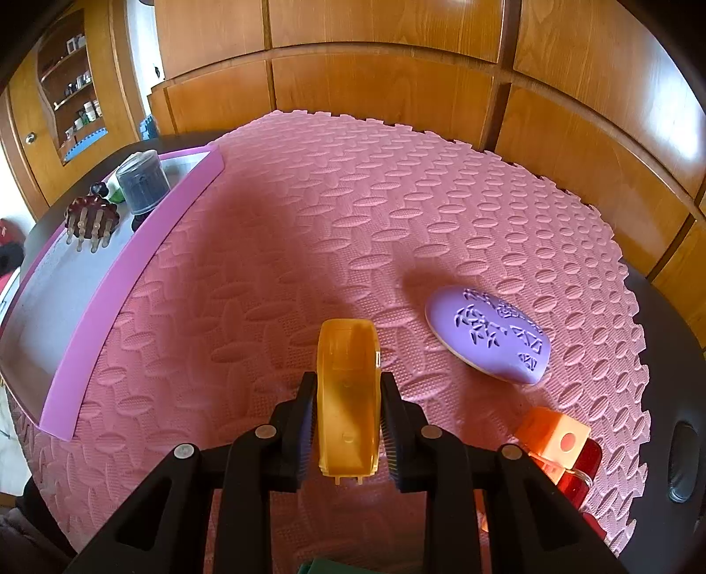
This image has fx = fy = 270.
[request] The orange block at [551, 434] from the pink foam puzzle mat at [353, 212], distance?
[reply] I'd say 7.6 in.
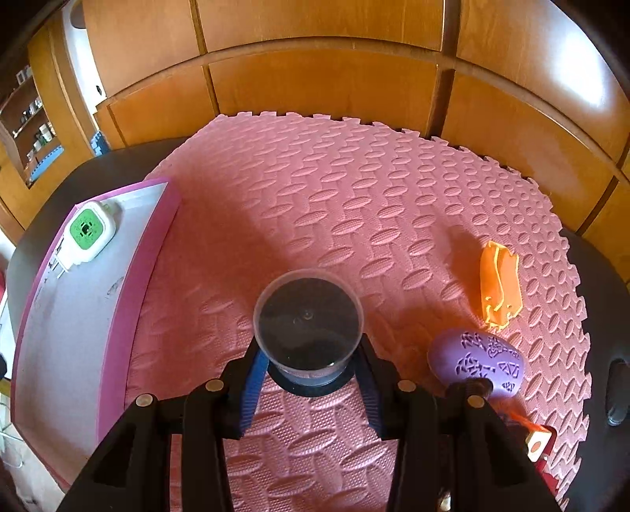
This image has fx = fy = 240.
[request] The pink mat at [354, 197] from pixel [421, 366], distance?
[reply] I'd say 6.0 in.
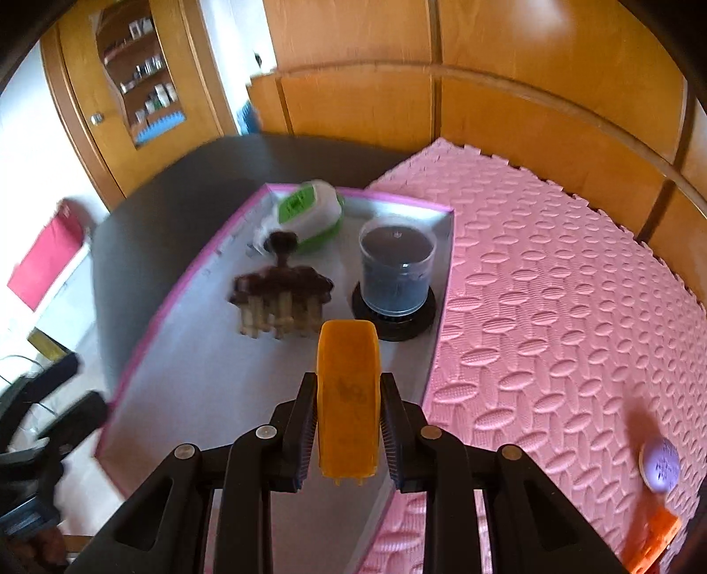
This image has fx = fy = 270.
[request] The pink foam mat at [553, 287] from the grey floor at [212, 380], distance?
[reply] I'd say 11.1 in.
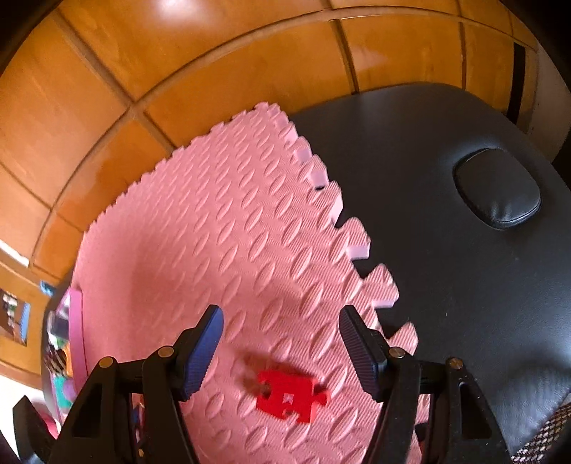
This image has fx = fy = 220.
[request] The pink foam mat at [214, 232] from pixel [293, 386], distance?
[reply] I'd say 6.4 in.
